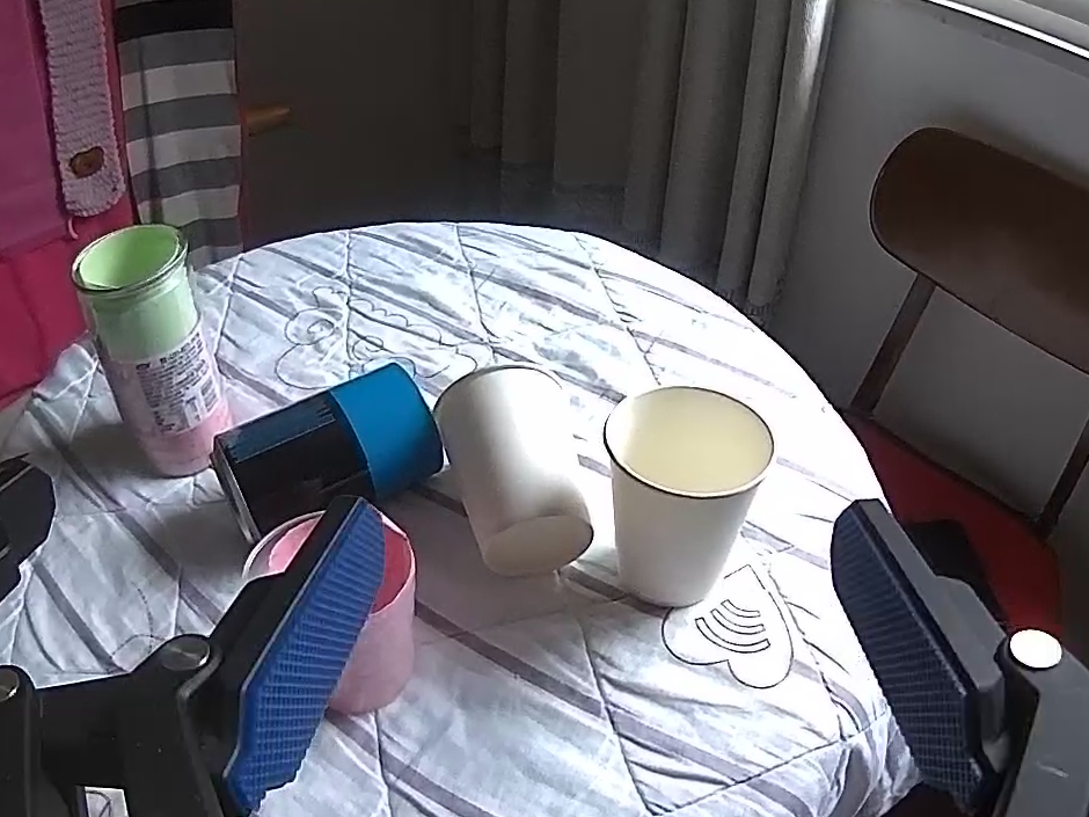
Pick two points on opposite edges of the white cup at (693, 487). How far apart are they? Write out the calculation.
Actual size ~ 9.5 cm
Endpoints: (683, 386), (705, 594)
Apparent size = sqrt((705 - 683)**2 + (594 - 386)**2) = 209 px
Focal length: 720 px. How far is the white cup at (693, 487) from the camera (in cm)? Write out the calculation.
Distance = focal length * actual size / apparent size = 720 * 9.5 / 209 = 32.7 cm
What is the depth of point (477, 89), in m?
1.312
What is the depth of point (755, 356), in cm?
48.3
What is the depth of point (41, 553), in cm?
28.3
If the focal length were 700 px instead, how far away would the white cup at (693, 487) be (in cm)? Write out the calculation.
Distance = focal length * actual size / apparent size = 700 * 9.5 / 209 = 31.8 cm
